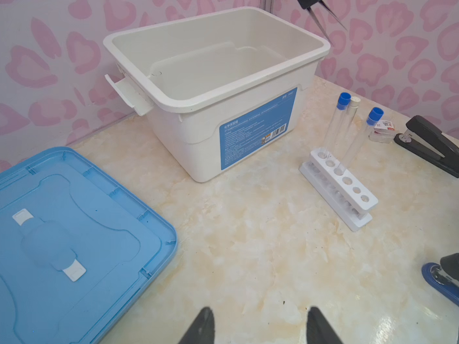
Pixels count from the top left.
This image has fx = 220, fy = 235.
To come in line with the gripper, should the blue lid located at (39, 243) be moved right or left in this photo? Right
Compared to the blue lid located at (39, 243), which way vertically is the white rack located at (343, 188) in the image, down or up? Up
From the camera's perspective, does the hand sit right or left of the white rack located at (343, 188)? Left
